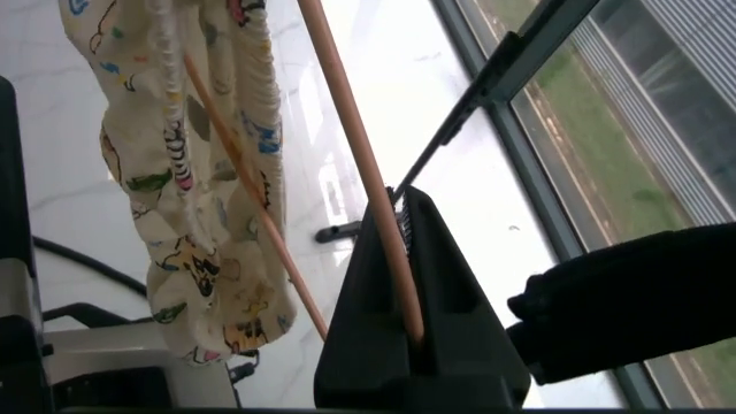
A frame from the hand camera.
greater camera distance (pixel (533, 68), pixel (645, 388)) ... pixel (533, 68)
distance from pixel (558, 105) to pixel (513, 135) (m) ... 0.22
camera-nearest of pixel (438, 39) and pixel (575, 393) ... pixel (575, 393)
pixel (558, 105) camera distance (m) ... 1.42
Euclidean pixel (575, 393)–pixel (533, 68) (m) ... 1.21
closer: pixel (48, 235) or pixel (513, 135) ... pixel (48, 235)
